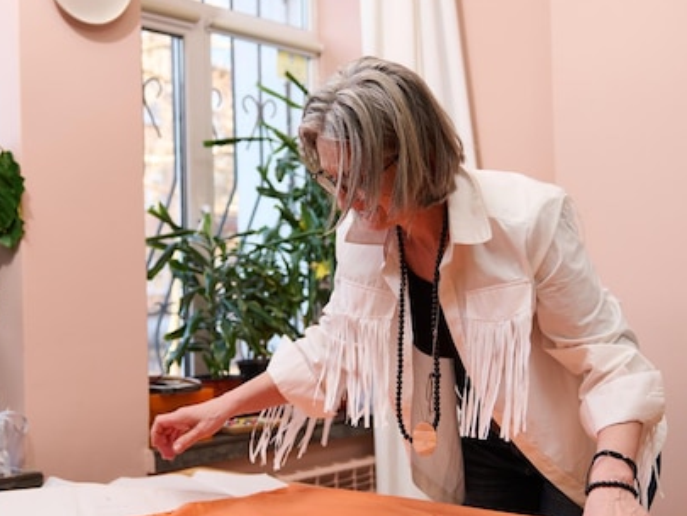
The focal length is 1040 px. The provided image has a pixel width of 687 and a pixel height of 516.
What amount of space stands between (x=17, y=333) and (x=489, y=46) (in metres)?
1.58

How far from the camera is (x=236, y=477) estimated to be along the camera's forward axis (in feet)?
6.23

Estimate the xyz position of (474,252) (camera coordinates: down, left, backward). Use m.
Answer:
(-0.01, -0.19, -1.53)

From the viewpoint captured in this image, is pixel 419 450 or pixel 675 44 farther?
pixel 675 44

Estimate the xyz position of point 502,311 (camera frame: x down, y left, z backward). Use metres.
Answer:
(0.08, -0.23, -1.51)

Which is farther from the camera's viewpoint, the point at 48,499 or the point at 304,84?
the point at 304,84

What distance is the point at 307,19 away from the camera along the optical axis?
3438 mm

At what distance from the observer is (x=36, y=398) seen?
217 cm

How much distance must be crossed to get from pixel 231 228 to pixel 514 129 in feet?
2.92

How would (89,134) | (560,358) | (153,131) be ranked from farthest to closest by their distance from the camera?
1. (153,131)
2. (89,134)
3. (560,358)

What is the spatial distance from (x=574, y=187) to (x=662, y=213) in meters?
0.24

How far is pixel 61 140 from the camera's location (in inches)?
88.6

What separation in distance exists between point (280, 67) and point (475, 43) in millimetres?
658

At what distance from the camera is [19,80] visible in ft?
7.11

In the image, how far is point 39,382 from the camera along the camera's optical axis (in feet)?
7.14

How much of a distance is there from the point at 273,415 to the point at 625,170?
1.16 metres

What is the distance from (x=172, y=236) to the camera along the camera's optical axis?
2.71 meters

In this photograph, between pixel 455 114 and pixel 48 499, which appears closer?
pixel 48 499

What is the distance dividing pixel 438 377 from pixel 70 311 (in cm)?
96

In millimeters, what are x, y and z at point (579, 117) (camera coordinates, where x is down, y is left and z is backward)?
(-341, -575, -2571)

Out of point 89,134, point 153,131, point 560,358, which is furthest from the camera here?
point 153,131

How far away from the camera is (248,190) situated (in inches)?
126

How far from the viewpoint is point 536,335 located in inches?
62.2
